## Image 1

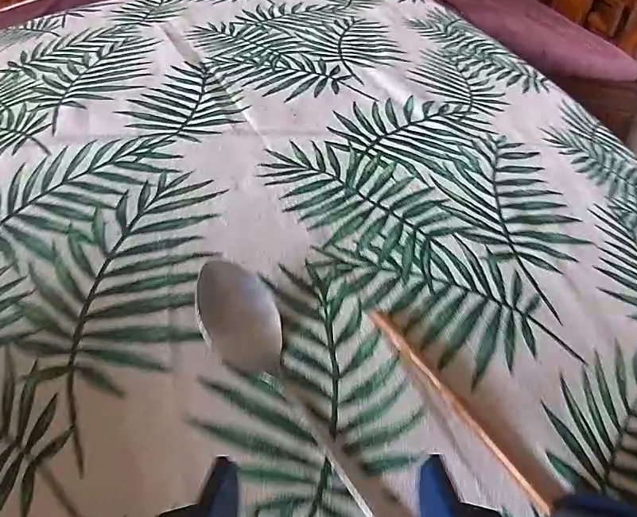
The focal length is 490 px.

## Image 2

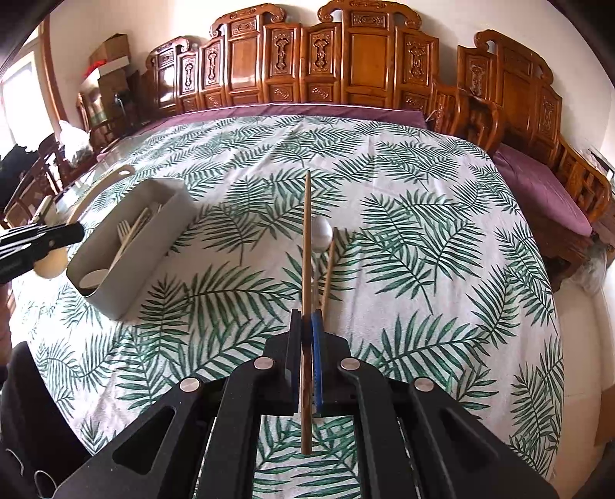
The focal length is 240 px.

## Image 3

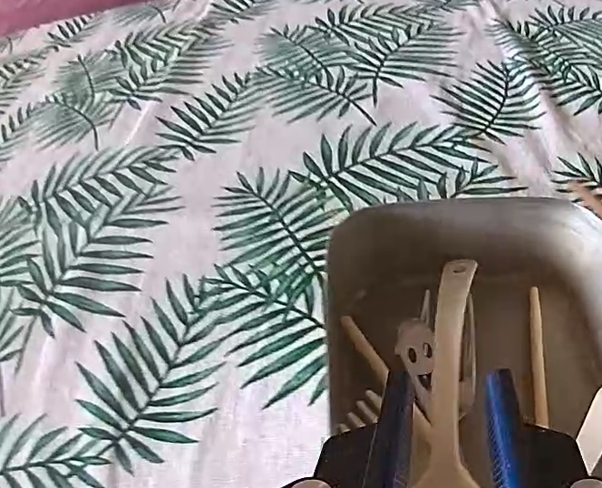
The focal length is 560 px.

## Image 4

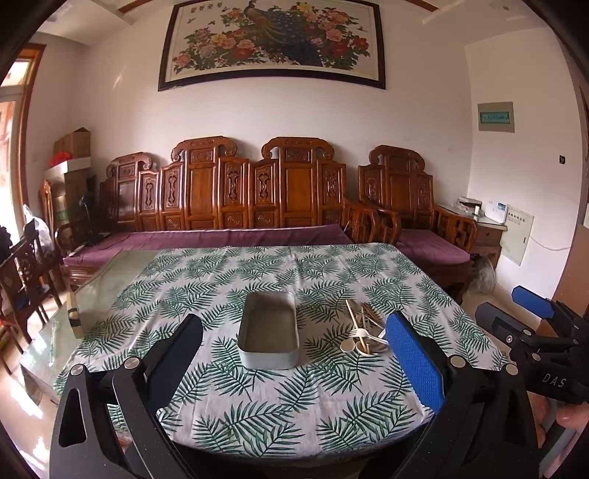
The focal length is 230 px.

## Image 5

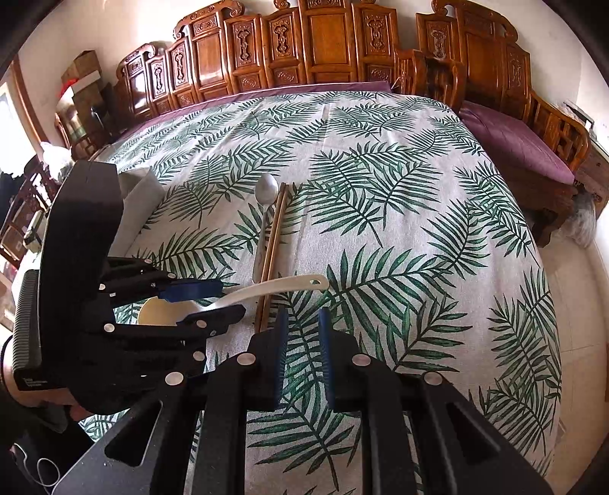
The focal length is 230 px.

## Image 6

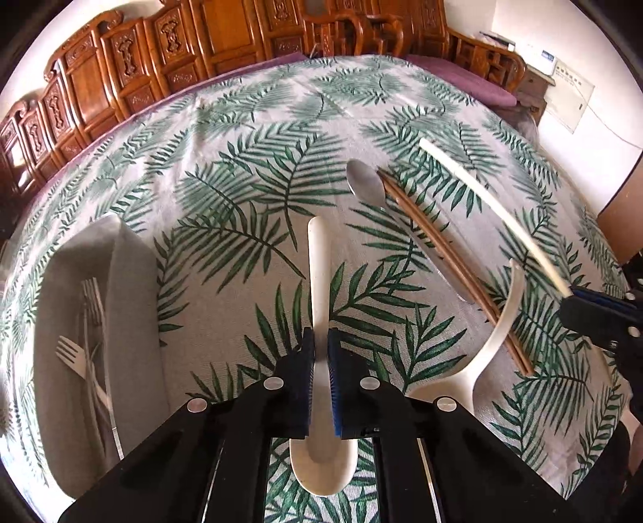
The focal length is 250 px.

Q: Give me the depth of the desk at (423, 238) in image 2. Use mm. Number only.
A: 264
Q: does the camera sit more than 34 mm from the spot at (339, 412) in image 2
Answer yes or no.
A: Yes
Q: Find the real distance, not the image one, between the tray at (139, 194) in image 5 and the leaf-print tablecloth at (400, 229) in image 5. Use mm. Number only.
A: 339
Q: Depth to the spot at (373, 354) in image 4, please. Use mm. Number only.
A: 434
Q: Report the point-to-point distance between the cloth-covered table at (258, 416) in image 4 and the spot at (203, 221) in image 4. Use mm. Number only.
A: 1465
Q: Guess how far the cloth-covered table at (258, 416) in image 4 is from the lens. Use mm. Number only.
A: 306
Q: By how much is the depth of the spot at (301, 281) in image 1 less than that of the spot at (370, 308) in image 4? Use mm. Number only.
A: 395
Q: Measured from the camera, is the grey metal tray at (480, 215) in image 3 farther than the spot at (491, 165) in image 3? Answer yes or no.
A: No
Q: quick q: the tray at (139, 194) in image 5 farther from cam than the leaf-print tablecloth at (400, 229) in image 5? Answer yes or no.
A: Yes
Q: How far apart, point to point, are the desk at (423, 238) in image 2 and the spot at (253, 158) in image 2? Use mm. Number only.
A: 329
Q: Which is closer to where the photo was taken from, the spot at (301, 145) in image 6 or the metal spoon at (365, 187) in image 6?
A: metal spoon at (365, 187) in image 6
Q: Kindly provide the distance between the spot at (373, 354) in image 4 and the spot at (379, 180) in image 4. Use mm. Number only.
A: 1473
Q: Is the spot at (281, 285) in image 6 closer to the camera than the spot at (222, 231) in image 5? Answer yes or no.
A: Yes
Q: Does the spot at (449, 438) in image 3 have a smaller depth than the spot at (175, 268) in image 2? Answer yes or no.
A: Yes
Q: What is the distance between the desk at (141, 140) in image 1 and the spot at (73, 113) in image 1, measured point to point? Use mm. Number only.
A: 69
